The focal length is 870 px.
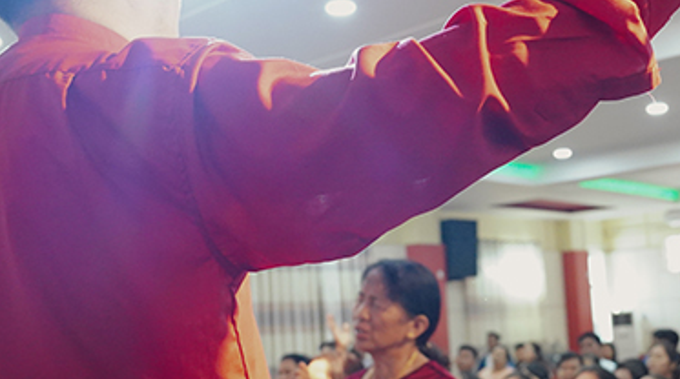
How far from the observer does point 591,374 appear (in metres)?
3.27

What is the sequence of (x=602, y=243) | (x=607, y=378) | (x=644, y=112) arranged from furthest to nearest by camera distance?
(x=602, y=243)
(x=644, y=112)
(x=607, y=378)

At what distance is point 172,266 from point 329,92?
18 centimetres

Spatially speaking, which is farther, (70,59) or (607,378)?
(607,378)

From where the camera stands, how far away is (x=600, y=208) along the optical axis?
13584 millimetres

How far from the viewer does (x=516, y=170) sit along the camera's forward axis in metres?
10.1

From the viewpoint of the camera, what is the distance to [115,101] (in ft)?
2.09

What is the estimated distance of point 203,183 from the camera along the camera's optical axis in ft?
1.99

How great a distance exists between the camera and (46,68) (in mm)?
716

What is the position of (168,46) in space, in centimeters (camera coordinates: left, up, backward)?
(12, 10, -65)

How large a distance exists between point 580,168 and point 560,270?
205 inches

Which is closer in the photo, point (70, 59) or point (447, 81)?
point (447, 81)

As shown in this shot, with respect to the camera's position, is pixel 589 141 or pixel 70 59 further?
pixel 589 141

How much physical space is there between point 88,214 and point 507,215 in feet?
43.3

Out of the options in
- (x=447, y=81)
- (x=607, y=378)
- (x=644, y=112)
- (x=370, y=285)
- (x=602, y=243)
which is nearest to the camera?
(x=447, y=81)

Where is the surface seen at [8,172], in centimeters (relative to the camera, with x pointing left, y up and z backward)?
(25, 1, -69)

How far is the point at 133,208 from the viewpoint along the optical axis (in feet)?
2.12

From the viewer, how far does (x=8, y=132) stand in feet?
2.32

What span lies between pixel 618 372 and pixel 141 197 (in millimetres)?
5549

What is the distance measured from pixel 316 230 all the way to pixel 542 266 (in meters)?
14.3

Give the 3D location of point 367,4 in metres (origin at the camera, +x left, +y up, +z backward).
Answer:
(-0.17, 1.10, -5.15)

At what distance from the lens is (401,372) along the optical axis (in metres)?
2.46

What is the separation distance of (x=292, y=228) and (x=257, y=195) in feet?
0.11
